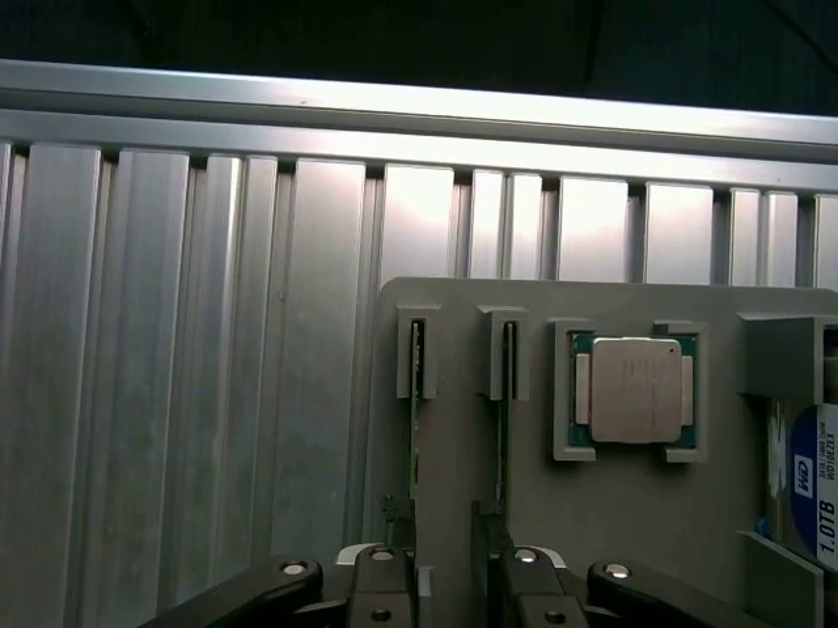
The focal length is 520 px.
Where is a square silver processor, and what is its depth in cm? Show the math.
Location: (635, 372)
Endpoints: (636, 338), (636, 442)
Apparent size = 442 - 338 = 104 px
True size ~ 4.3 cm
Distance from the camera = focal length * true size / apparent size = 520 * 4.3 / 104 = 21.5 cm
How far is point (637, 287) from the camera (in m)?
0.226
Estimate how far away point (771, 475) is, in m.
0.213
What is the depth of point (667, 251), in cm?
23.4
